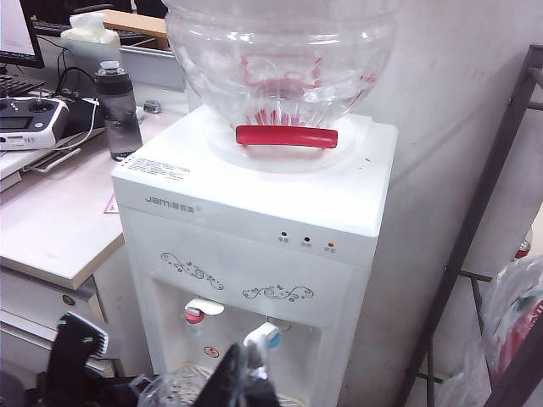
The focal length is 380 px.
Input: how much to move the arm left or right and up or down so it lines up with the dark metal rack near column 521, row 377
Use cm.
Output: Right by 22.0 centimetres, then down by 22.6 centimetres
